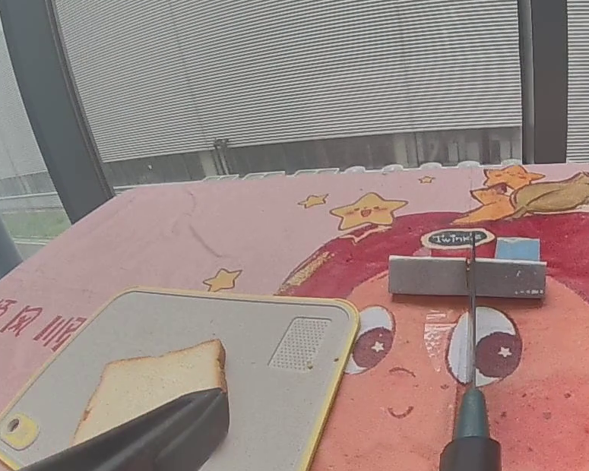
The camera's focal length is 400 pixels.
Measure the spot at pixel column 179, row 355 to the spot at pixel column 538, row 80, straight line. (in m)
That's roughly 0.686 meters.

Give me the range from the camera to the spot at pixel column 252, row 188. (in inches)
21.3 inches.

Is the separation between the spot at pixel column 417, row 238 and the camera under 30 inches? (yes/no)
Yes

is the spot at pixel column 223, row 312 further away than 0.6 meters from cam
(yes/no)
No

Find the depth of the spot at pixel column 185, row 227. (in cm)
It's about 48.7 centimeters away.

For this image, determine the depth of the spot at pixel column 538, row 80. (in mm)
Roughly 572 millimeters from the viewpoint.

